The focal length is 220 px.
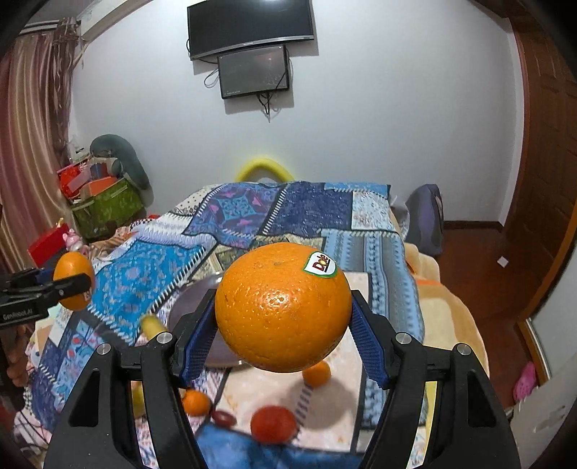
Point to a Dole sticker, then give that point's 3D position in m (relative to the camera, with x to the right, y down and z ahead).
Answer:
(321, 264), at (0.017, 0.011, 0.097)

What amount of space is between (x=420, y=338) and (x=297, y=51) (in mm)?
1381

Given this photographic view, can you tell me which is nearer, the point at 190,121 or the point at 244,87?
the point at 244,87

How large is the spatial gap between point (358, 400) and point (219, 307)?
0.221 m

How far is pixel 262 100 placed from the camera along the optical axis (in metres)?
1.114

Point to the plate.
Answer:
[188,310]

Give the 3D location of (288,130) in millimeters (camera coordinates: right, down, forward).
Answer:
(37, -641, 1208)

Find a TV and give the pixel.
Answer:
[249,28]

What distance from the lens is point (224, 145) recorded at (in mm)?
1289

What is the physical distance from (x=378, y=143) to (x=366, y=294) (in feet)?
3.870

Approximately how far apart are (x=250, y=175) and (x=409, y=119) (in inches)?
42.45

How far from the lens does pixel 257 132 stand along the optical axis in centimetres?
122.9

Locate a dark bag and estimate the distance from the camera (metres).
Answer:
(426,216), 1.133 metres

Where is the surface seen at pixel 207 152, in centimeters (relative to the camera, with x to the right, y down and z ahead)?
(-48.2, -56.2, 131.6)

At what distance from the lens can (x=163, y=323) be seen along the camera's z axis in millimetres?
308

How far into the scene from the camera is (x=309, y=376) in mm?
222

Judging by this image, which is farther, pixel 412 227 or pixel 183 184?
pixel 183 184

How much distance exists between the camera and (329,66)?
3.150 ft

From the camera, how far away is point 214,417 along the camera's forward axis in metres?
0.183

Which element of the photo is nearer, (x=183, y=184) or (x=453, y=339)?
(x=453, y=339)

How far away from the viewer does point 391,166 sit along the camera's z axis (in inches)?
49.09

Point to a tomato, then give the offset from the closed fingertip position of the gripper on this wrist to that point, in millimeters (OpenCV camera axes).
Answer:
(273, 424), offset (-9, 142, 30)
